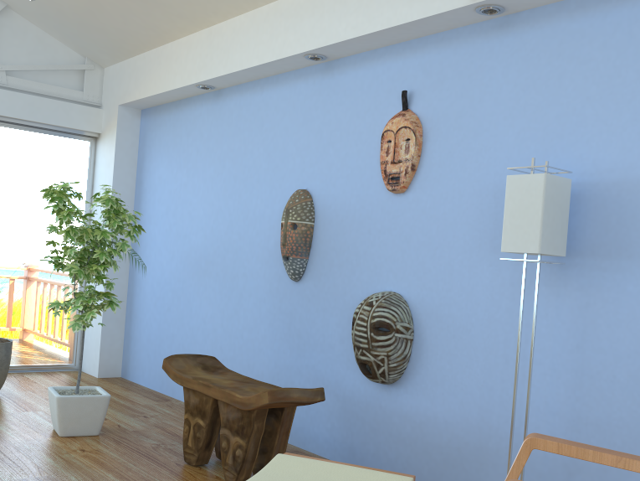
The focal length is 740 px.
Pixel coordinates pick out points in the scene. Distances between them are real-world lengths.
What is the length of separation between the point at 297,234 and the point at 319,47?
102cm

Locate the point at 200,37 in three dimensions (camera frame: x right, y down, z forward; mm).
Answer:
(-804, -1361, 5023)

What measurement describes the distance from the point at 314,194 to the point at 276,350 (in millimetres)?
960

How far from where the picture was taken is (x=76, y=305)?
408 centimetres

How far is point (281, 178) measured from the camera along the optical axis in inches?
178

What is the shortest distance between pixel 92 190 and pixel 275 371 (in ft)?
9.09

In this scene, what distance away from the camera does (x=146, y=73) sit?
221 inches

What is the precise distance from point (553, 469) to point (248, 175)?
105 inches

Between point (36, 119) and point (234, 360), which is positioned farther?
point (36, 119)

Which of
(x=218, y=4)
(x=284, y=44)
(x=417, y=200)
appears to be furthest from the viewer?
(x=218, y=4)

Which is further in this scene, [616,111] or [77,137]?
[77,137]

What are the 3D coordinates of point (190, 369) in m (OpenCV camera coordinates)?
(-0.68, 0.67, 3.85)

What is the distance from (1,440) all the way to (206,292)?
1695 millimetres

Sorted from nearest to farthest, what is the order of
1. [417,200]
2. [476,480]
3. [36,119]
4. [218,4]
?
1. [476,480]
2. [417,200]
3. [218,4]
4. [36,119]

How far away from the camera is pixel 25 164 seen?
5.94 metres

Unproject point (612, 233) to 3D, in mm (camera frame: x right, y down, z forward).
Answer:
(1111, -26, 2839)

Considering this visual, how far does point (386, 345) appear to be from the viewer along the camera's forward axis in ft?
11.6

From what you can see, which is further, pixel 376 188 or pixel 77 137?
pixel 77 137

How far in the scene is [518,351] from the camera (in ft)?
9.41

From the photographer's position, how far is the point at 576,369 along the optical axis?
2.90 metres

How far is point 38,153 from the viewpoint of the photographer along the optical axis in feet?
19.7

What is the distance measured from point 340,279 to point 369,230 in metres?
0.33

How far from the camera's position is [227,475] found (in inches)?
133
